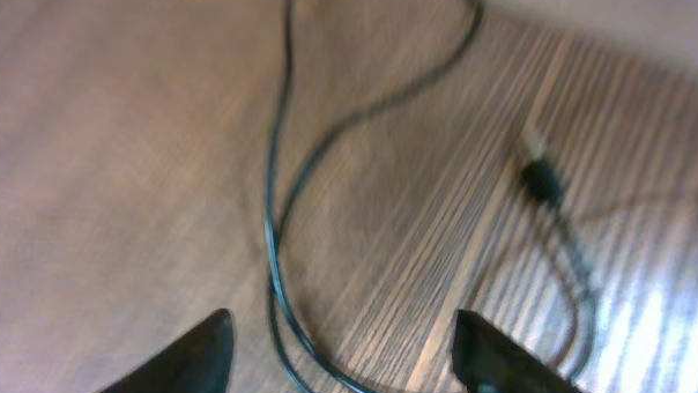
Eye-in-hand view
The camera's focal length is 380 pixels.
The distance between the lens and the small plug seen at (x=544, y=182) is 15.8 cm.
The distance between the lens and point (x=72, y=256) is 16.2 cm.
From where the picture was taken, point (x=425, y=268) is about 15.2 cm away.
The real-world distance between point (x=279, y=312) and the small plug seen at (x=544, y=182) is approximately 12.3 cm.
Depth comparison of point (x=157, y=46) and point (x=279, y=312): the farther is point (x=157, y=46).
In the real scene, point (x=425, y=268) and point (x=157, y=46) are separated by 17.1 cm, point to point.
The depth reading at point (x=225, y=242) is 16.0 cm.
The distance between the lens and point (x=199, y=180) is 16.8 cm.
